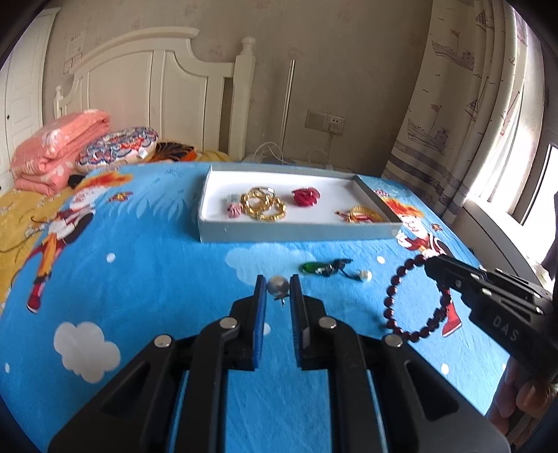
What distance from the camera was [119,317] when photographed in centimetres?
14.4

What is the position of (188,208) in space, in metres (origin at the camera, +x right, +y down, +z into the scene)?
(-0.129, -0.030, 0.289)

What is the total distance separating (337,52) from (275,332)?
1.015 m

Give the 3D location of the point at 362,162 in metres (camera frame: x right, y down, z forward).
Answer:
(0.409, -0.326, 0.952)

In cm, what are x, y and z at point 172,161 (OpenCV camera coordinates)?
(-40.5, -26.1, 72.5)

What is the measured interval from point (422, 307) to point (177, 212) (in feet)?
1.134

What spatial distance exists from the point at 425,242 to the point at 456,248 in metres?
0.096

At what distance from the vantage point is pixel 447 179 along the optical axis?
0.513 m

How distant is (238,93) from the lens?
75.5 cm

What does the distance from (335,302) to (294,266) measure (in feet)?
0.199

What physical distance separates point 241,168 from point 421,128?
0.636 metres

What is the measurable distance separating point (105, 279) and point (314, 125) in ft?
3.092

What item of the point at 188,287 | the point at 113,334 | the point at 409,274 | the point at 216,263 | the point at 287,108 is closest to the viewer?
the point at 113,334

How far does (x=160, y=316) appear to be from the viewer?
0.158 meters

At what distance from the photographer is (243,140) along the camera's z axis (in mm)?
891

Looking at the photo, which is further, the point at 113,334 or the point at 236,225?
the point at 236,225

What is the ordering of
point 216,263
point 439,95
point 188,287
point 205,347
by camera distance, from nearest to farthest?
point 205,347
point 188,287
point 216,263
point 439,95

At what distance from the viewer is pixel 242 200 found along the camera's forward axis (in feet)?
0.997

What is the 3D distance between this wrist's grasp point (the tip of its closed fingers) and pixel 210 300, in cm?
8.7

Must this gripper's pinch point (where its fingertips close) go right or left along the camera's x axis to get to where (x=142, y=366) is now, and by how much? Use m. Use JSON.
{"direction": "left", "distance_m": 0.045}

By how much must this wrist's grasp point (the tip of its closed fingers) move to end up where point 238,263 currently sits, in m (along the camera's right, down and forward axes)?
(-0.042, 0.002, 0.095)

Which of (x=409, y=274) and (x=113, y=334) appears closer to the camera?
(x=113, y=334)

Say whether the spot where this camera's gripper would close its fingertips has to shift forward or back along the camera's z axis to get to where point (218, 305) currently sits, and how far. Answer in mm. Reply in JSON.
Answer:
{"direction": "forward", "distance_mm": 51}

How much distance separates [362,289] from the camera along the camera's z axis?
0.717 feet

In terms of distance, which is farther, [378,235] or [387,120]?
[387,120]

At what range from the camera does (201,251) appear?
0.755ft

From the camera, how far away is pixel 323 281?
222 mm
